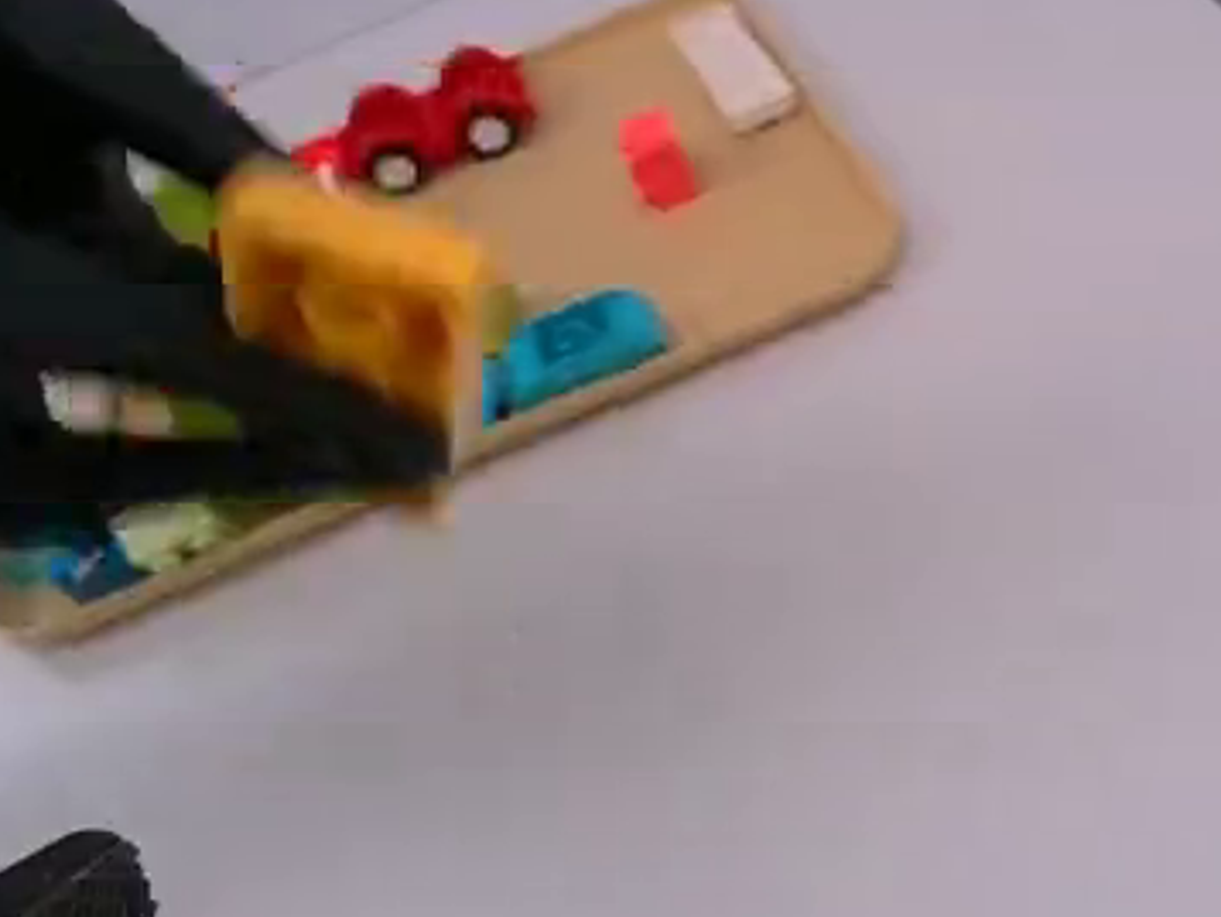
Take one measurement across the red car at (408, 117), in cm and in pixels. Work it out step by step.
Physical size ≈ 4.7 cm
Edge pixels: (395, 86), (431, 172)
Apparent size = √((431 − 395)² + (172 − 86)²) = 93 px
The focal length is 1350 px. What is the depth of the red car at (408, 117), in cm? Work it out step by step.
Depth = focal length × physical size / apparent size = 1350 × 4.7 / 93 = 68.2 cm
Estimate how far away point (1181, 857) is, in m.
0.339
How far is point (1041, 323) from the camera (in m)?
0.481
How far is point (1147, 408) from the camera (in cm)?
44.2
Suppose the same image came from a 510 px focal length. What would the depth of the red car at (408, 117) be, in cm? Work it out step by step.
Depth = focal length × physical size / apparent size = 510 × 4.7 / 93 = 25.8 cm
